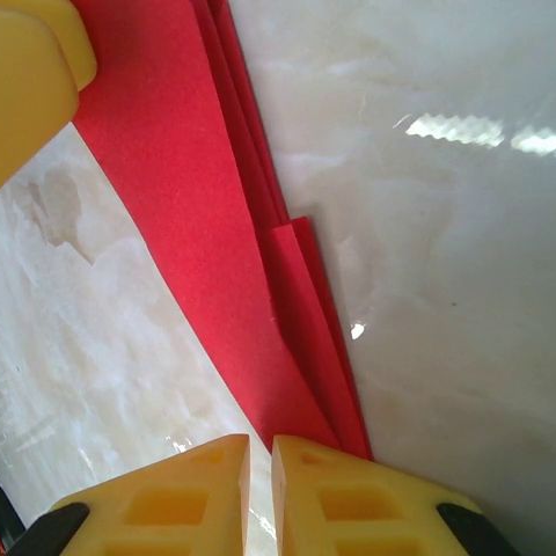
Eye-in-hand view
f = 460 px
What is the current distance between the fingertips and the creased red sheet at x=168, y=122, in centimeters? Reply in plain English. The distance from the fingertips to the creased red sheet at x=168, y=122 is 6.8 centimeters.
